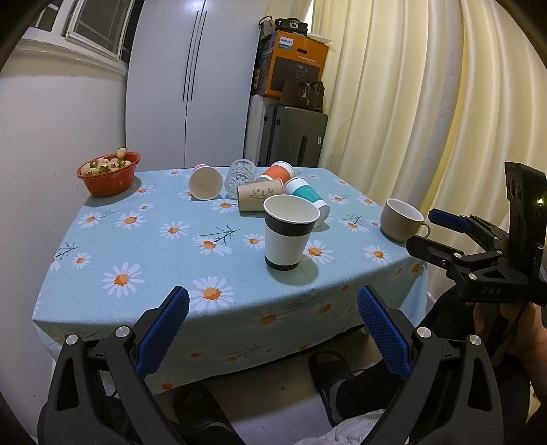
Taking 49 cm as the threshold, is the daisy tablecloth @ column 144, row 240 beyond it from the camera?
no
distance the daisy tablecloth @ column 144, row 240 and the beige mug @ column 402, row 219
Best guess: 49.0 cm.
Checking: how far is the beige mug @ column 402, row 219 from my camera right now?
Its depth is about 38.2 cm.
Pixel column 256, row 107 closer than 210 cm to the lens?
yes
I'd like to know how much farther pixel column 138, row 93 is than pixel column 263, row 245 from where the camera is.
My estimate is 73.7 cm.
